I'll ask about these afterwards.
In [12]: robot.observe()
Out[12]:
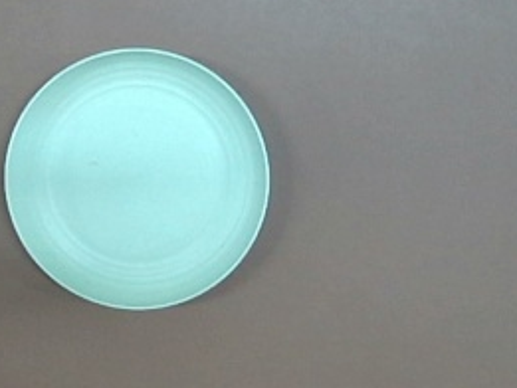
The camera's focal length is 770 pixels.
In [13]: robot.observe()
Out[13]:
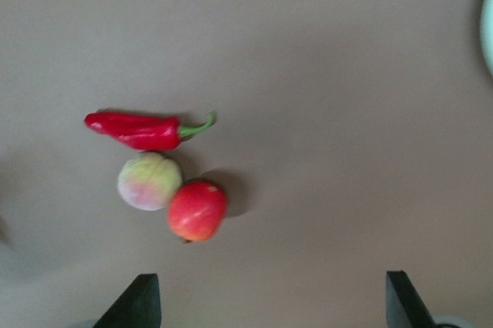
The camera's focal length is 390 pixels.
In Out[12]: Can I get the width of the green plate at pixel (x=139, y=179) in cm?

22.6 cm

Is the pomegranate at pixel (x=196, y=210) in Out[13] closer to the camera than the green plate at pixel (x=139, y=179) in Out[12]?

yes

